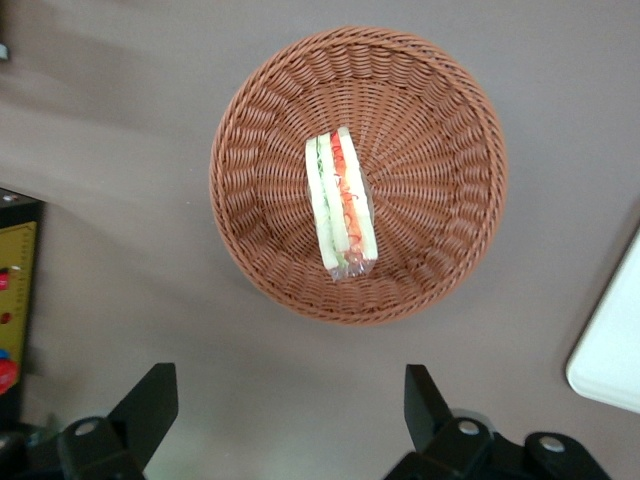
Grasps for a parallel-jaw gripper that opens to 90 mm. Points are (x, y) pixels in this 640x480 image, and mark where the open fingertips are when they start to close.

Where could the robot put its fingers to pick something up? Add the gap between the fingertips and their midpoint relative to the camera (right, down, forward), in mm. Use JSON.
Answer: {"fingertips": [[298, 233], [388, 201]], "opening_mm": 87, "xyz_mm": [18, -25, 355]}

